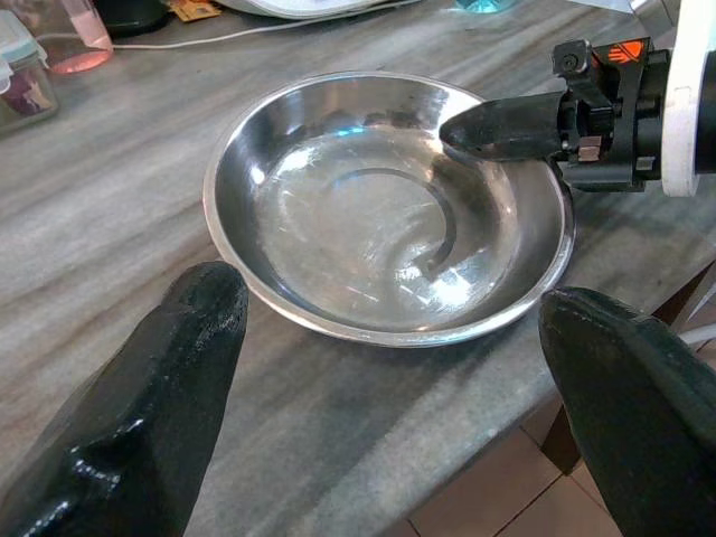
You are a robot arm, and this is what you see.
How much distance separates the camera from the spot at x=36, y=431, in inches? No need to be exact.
~7 in
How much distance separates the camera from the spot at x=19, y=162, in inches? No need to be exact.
~13 in
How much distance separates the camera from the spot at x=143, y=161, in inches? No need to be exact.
~12 in
